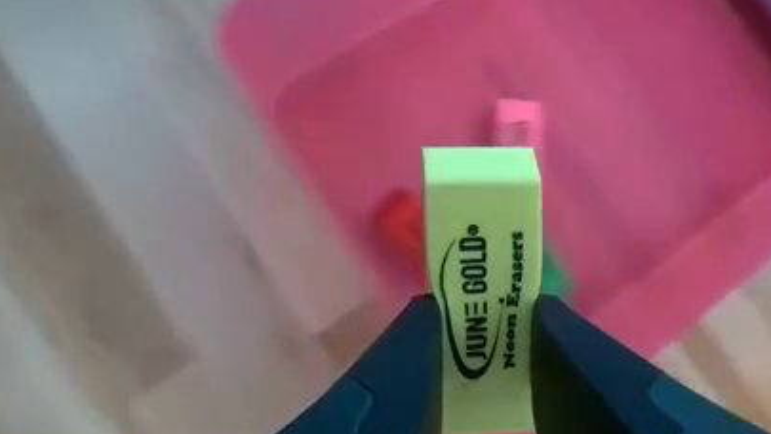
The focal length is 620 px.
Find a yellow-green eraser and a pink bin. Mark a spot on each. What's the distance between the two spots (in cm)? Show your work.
Yellow-green eraser: pixel (482, 256), depth: about 9.9 cm
Pink bin: pixel (648, 84), depth: about 31.0 cm
Gap across the image: about 12.5 cm
Depth gap = 31.0 - 9.9 = 21.1 cm
Distance = sqrt(gap across the image^2 + depth gap^2) = sqrt(12.5^2 + 21.1^2) = 24.5 cm
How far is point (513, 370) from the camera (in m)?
0.101
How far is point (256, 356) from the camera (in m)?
0.255
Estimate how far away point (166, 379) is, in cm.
24.7
